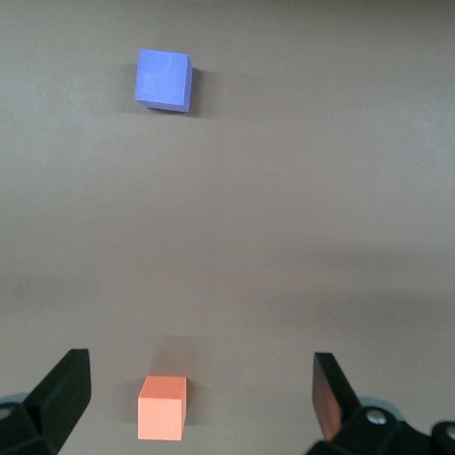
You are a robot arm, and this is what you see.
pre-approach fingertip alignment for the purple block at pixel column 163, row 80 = Left: 67 millimeters and up: 194 millimeters
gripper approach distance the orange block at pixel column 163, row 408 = 337 millimeters
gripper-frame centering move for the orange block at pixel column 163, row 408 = Left: 79 millimeters and down: 242 millimeters
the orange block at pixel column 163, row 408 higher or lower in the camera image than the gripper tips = Lower
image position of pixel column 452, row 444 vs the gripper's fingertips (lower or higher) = Lower
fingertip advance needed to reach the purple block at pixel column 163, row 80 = 321 millimeters
